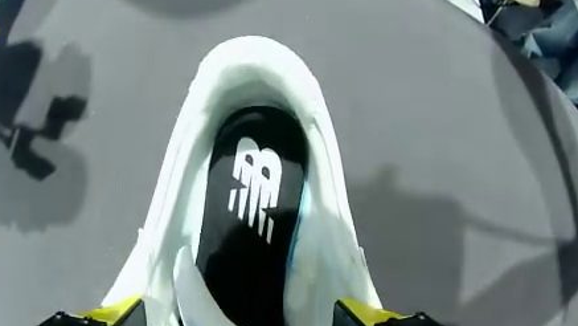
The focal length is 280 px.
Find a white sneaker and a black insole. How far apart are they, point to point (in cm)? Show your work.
White sneaker: pixel (249, 228), depth ≈ 16.8 cm
Black insole: pixel (259, 155), depth ≈ 16.7 cm
Gap across the image ≈ 4.4 cm
Depth gap = 16.8 − 16.7 = 0.1 cm
Total distance = √(gap across the image² + depth gap²) = √(4.4² + 0.1²) = 4.4 cm
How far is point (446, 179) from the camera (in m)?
0.20
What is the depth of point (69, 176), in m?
0.21
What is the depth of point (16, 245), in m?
0.21
